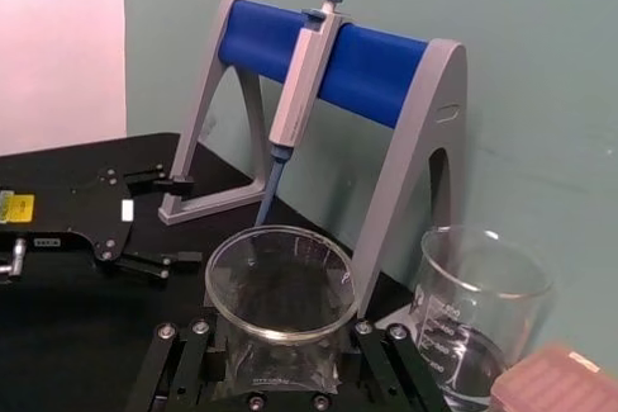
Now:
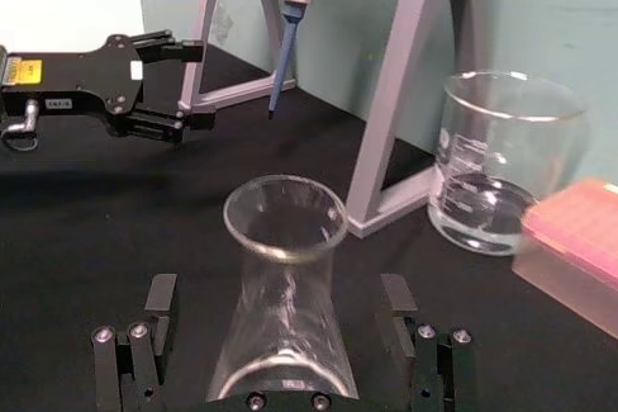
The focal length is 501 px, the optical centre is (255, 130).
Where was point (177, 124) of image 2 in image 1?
[164, 273]
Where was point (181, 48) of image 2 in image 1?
[171, 184]
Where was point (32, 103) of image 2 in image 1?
[20, 242]
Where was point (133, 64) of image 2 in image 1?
[124, 203]
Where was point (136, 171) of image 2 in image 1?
[112, 290]
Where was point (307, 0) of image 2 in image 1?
[295, 144]
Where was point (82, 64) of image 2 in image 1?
[74, 201]
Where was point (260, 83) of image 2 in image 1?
[241, 191]
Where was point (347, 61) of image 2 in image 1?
[327, 182]
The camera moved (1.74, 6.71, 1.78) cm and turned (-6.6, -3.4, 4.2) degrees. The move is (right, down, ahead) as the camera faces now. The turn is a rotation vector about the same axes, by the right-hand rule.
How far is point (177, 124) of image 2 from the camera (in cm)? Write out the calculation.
Same point in image 1: (164, 273)
Lens distortion: small
With the camera's turn undone = (164, 273) rotated by (6.6, 3.4, -4.2) degrees = (205, 216)
Disparity in y = 216 - 124 = 92 px
Pixels from centre = 216 - 130 = 86 px
Depth = (focal length × move down - pixels from centre × move ahead) / disparity = (501 × 6.71 - 86 × 1.78) / 92 = (3361.71 - 153.08) / 92 = 3208.63 / 92 = 34.9 cm
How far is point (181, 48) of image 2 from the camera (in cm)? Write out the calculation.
Same point in image 1: (171, 184)
Lens distortion: small
With the camera's turn undone = (171, 184) rotated by (6.6, 3.4, -4.2) degrees = (204, 131)
Disparity in y = 131 - 48 = 83 px
Pixels from centre = 131 - 130 = 1 px
Depth = (focal length × move down - pixels from centre × move ahead) / disparity = (501 × 6.71 - 1 × 1.78) / 83 = (3361.71 - 1.78) / 83 = 3359.93 / 83 = 40.5 cm
